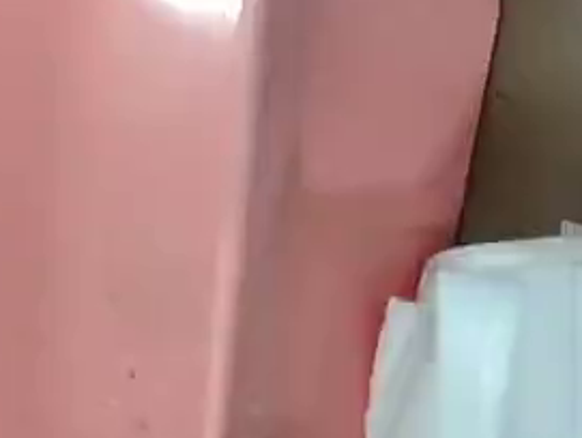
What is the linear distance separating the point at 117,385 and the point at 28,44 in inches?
4.73

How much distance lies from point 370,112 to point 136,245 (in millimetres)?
147

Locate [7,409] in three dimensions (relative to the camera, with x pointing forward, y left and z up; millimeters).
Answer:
(350, 111, -77)

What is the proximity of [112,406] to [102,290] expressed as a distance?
0.04m

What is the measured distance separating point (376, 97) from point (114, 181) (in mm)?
149

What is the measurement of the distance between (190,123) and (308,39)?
0.440 feet

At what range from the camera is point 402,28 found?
170mm

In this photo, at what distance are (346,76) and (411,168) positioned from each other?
3.7cm

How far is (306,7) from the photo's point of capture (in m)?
0.14

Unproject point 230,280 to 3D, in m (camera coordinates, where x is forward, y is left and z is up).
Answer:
(0.139, 0.009, -0.010)

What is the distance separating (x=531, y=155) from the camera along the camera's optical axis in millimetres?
209

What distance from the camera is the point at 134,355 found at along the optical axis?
0.989 ft

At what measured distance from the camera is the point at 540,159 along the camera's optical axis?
20.8 cm

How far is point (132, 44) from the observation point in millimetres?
284

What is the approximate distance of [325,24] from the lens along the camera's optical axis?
14.7 centimetres

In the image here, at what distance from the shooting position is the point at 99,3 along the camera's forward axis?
29.0cm

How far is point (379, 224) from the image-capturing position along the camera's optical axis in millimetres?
178

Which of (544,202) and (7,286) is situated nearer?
(544,202)

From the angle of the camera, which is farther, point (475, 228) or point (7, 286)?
point (7, 286)

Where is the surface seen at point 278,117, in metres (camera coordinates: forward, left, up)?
(0.140, 0.001, 0.016)
